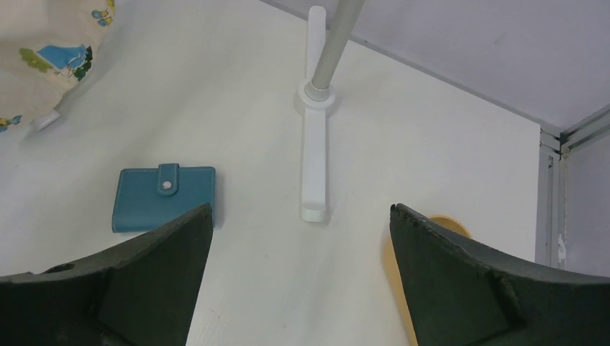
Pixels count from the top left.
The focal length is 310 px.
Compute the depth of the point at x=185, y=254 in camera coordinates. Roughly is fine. 11 cm.
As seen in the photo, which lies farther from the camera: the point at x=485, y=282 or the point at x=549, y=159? The point at x=549, y=159.
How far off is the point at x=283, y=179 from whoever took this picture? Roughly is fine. 40 cm.
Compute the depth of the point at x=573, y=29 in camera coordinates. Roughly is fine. 42 cm.
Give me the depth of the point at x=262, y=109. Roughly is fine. 44 cm.
